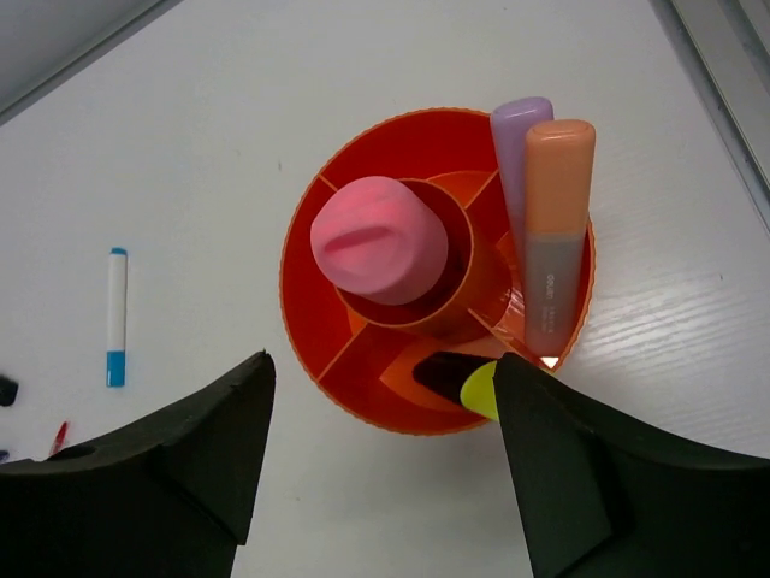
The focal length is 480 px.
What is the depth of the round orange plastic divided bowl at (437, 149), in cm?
22.3
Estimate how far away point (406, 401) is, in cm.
25.4
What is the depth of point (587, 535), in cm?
8.2
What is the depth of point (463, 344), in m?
0.254
